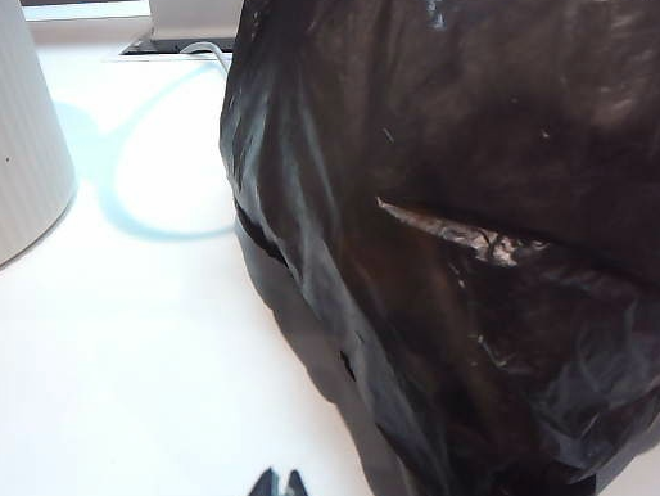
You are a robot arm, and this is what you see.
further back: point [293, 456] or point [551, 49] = Point [293, 456].
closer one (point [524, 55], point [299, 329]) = Point [524, 55].
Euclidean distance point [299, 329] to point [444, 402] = 13 cm.
